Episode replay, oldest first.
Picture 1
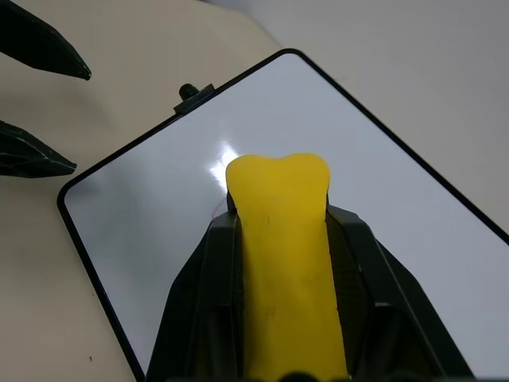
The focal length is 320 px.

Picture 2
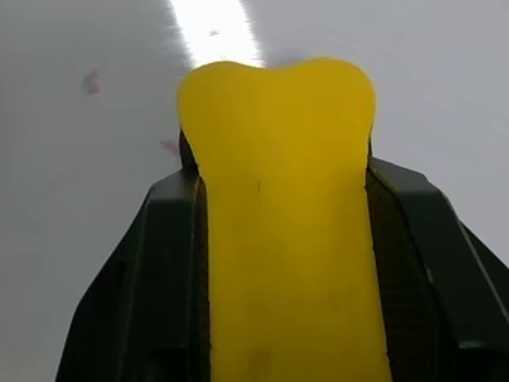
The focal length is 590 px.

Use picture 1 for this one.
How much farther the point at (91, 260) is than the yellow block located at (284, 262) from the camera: 7.3 cm.
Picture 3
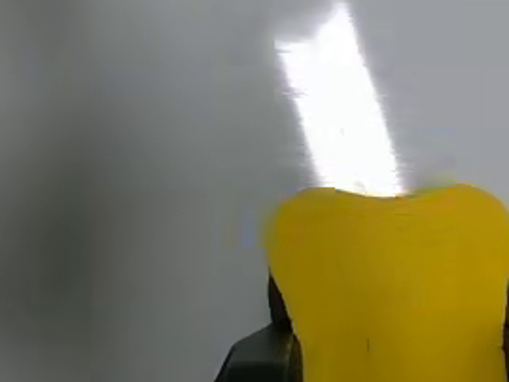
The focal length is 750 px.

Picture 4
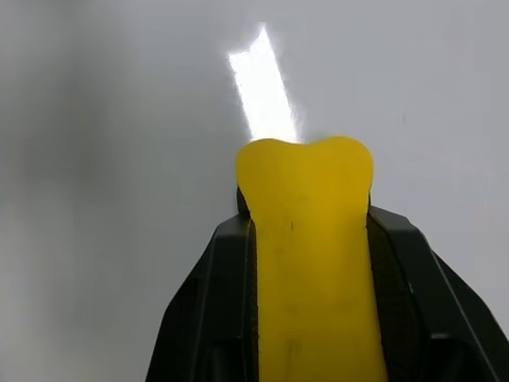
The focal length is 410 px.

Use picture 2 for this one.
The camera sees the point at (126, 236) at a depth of 7.5 cm.
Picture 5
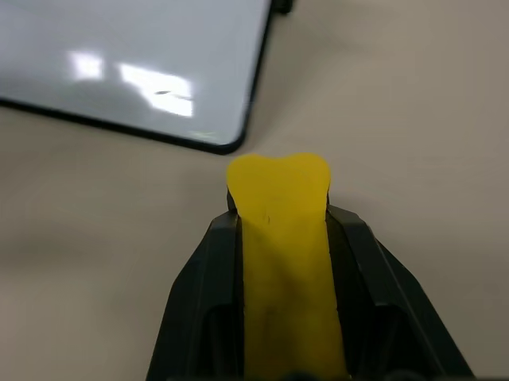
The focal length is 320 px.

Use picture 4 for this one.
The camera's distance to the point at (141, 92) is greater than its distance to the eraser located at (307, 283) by 4.1 cm.
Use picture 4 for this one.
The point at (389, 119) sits 12.8 cm from the camera.
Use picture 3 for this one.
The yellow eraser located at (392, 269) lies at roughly 9.3 cm from the camera.
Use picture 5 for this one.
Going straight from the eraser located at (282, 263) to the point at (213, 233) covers 1.9 cm.
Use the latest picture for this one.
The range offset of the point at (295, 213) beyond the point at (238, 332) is 2.6 cm.
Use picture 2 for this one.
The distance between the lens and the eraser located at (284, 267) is 8.5 cm.
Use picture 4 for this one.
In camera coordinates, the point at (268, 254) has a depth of 8.8 cm.
